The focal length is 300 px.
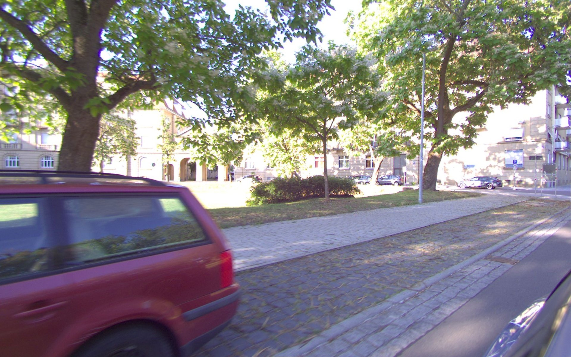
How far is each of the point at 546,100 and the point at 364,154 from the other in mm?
22807

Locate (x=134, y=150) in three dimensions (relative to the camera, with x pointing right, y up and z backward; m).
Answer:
(-24.07, 3.88, -48.19)

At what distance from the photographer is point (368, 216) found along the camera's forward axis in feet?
31.2

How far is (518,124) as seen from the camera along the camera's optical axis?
36.2m

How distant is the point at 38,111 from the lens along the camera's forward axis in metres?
11.8

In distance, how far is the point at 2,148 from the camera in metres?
52.9

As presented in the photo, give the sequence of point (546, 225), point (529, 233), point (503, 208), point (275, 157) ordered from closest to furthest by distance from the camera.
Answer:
point (529, 233)
point (546, 225)
point (503, 208)
point (275, 157)

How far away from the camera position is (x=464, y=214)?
10.6 metres

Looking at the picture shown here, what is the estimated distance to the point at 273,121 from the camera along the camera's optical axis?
40.0 ft

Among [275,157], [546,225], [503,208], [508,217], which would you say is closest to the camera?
[546,225]

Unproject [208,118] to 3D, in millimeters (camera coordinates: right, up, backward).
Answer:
(-2354, 1732, -9474)

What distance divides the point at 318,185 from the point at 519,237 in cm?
779

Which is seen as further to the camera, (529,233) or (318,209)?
(318,209)

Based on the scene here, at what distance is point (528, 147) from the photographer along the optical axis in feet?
116

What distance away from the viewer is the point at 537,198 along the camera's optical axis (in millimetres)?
17251

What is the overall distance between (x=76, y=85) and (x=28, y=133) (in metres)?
7.19

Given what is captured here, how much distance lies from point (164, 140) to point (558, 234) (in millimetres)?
40715

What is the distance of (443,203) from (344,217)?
719cm

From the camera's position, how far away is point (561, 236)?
291 inches

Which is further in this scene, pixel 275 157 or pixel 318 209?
pixel 275 157

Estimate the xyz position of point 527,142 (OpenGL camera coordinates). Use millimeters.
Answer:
(29585, 3821, -35496)

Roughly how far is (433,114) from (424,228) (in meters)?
14.3

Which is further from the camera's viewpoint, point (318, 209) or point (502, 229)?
point (318, 209)
